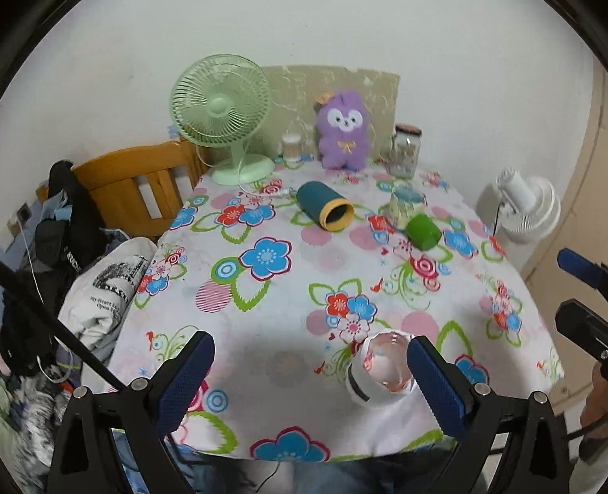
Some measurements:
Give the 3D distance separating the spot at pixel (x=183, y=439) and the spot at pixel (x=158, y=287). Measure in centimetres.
24.2 cm
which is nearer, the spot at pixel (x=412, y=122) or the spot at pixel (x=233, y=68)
the spot at pixel (x=233, y=68)
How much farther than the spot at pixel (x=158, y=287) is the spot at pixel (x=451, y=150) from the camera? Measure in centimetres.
33.8 cm
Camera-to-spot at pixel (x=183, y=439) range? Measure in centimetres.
17.7 cm
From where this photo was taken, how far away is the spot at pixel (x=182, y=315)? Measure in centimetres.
30.4 cm
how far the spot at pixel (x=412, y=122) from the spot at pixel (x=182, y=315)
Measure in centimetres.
77.5 cm
